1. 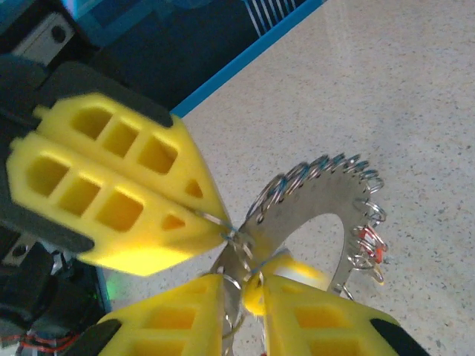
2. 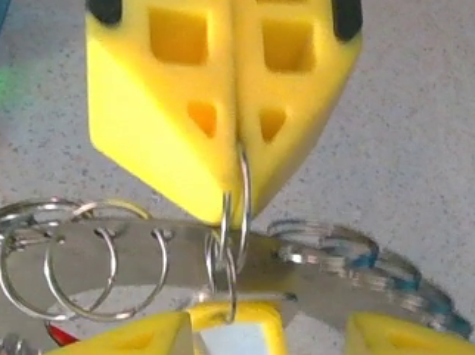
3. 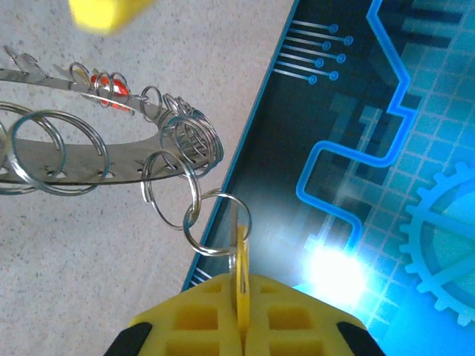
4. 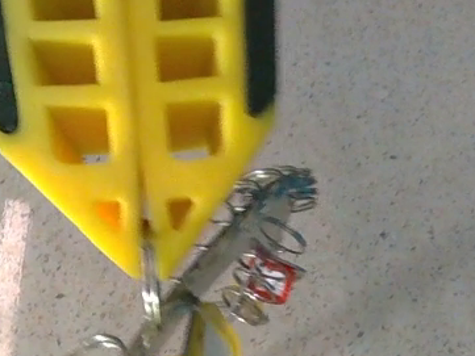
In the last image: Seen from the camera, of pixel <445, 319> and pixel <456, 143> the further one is pixel <456, 143>.
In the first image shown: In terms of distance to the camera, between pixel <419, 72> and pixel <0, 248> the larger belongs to pixel <419, 72>.
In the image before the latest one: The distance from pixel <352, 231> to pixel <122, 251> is 41.6 centimeters.
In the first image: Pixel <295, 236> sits 32.7 centimeters from the camera.
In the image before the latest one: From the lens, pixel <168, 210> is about 51.6 centimeters away.
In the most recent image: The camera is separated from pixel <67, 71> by 9.0 centimeters.
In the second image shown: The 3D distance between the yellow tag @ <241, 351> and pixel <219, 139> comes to 4.5 centimeters.
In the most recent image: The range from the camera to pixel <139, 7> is 8.4 centimeters.
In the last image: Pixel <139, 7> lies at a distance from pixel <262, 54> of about 2.2 centimeters.
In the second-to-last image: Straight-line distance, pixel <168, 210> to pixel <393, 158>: 42.1 centimeters.
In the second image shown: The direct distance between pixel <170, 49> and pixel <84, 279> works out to 4.9 centimeters.
